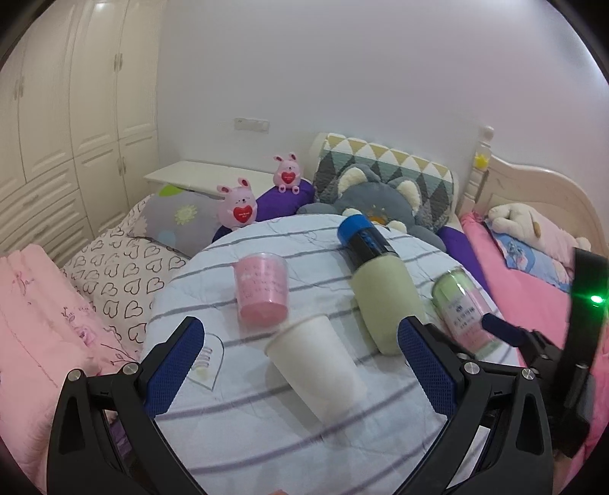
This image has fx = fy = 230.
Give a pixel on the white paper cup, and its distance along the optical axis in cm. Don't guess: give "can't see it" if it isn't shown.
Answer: (315, 365), 17.3 cm
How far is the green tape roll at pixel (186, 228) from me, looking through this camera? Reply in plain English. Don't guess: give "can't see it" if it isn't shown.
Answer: can't see it
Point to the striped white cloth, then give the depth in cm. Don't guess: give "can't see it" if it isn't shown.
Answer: (266, 437), 15.8 cm
